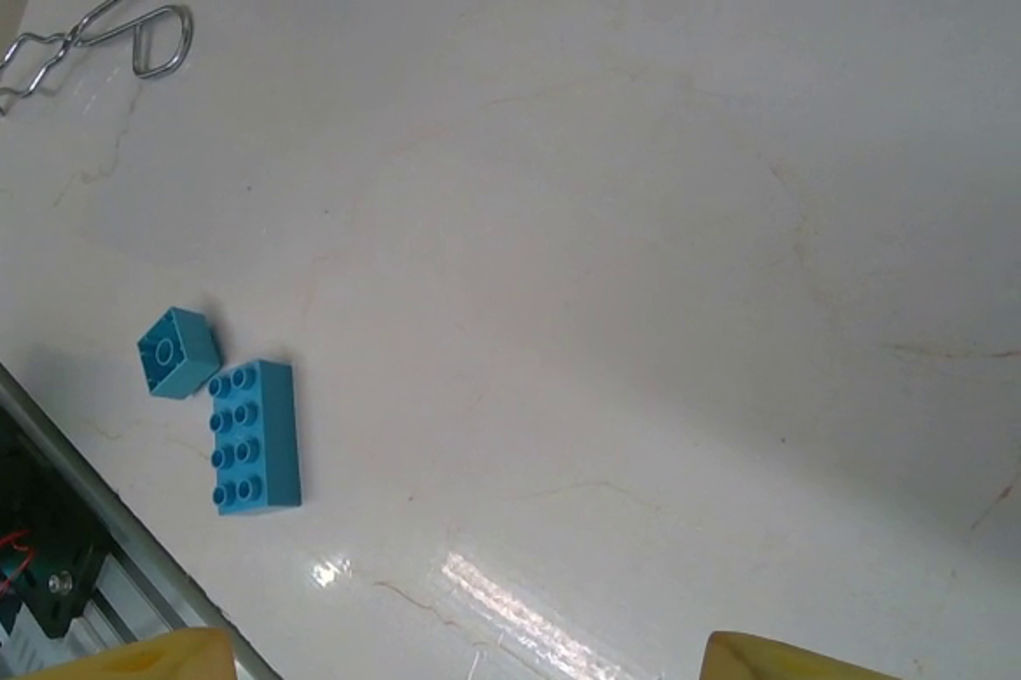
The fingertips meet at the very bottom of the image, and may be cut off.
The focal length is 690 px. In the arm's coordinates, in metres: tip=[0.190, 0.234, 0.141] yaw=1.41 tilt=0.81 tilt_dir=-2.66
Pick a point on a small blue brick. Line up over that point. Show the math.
Small blue brick: pixel (254, 457)
Where the gripper would land: (700, 589)
Gap right in the image ≈ -0.174 m
Gap up in the image ≈ 0.047 m
Image right, in the arm's axes = (cos(yaw), sin(yaw)) = (cos(1.41), sin(1.41)) = (0.160, 0.987)
Image up, in the arm's axes = (-sin(yaw), cos(yaw)) = (-0.987, 0.160)
Move = gap right · image right + gap up · image up = -0.174 · (0.160, 0.987) + 0.047 · (-0.987, 0.160) = (-0.074, -0.164) m
Goal = tip + move = (0.190, 0.234) + (-0.074, -0.164) = (0.116, 0.070) m
Length of the move = √((-0.074)² + (-0.164)²) = 0.180 m
Lined up before moving (within 0.02 m)? 0.180 ≥ 0.02, so no
